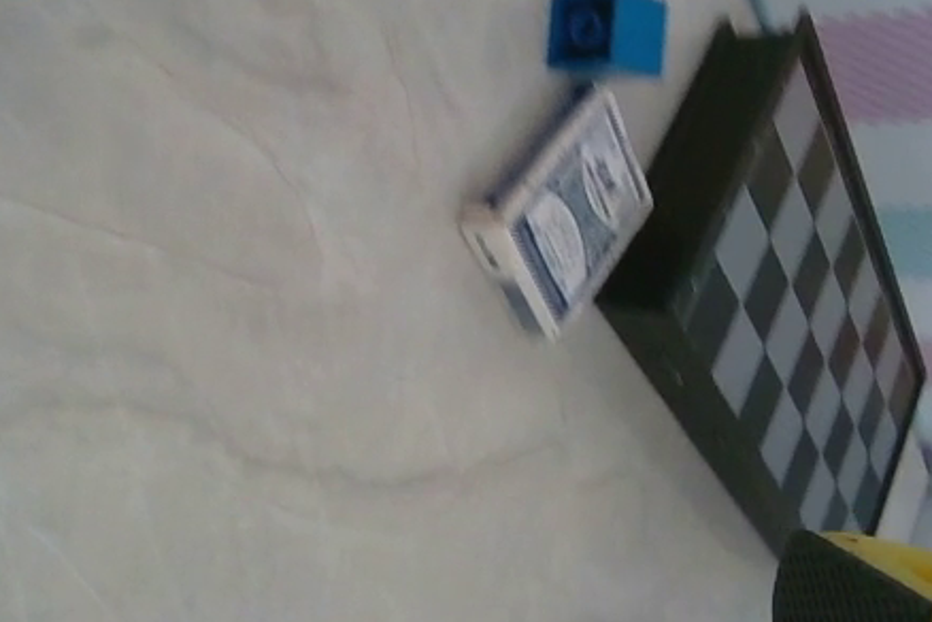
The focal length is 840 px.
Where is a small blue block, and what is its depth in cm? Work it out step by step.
Position in the image: (607, 28)
Opposite edges: (550, 30), (664, 30)
Size in pixels = 664 − 550 = 114 px
Real size ≈ 4.6 cm
Depth = focal length × real size ÷ size in pixels = 840 × 4.6 ÷ 114 = 33.9 cm
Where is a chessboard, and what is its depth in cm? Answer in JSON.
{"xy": [752, 299], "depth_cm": 40.4}
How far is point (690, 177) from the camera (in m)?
0.385
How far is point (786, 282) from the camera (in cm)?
42.9
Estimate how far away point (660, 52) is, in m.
0.342
